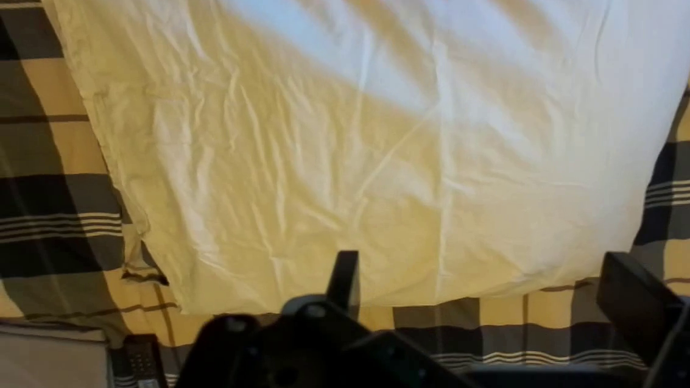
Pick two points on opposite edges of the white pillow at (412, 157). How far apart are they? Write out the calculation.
Actual size ≈ 54.8 cm
Opposite edges: (105, 157), (657, 157)
Size in pixels = 657 - 105 = 552 px
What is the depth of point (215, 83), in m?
0.39
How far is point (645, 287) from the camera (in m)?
0.13
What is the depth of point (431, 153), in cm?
40.2
